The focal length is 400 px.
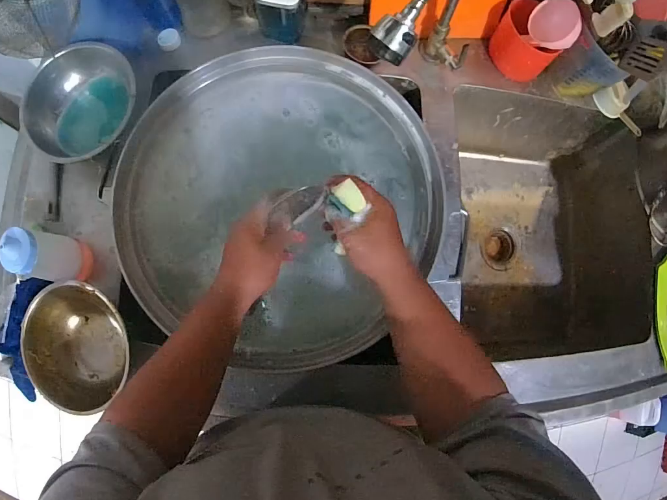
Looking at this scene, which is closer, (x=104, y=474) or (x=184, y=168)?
(x=104, y=474)

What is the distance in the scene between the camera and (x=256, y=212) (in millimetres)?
455

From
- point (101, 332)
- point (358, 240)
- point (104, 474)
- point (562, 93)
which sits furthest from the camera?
point (562, 93)

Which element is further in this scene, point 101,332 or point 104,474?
point 101,332

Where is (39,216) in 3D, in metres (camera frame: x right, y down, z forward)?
(-0.487, -0.046, 0.531)

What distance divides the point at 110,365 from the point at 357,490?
1.462 ft

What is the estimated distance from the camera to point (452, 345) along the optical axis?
0.403m

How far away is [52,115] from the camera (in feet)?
1.695

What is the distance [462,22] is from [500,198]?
43.8cm

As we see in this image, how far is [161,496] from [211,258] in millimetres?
363

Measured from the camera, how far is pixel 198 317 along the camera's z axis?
1.341 feet

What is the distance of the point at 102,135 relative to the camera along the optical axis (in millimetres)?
548

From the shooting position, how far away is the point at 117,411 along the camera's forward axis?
1.092 feet

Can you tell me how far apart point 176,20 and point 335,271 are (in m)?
0.514

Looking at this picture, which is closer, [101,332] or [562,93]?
[101,332]

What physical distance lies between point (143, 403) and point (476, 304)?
732 mm

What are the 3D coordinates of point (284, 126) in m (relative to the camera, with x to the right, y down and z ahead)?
(-0.074, -0.189, 0.589)

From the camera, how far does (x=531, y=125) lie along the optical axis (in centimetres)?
76.5

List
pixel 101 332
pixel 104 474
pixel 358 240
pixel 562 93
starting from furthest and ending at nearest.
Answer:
pixel 562 93, pixel 101 332, pixel 358 240, pixel 104 474

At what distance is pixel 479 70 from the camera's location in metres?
0.636

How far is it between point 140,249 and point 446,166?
1.592 feet

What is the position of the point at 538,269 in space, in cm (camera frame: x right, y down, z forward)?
(50.7, 5.8, 88.5)

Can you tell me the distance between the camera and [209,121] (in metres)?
0.573
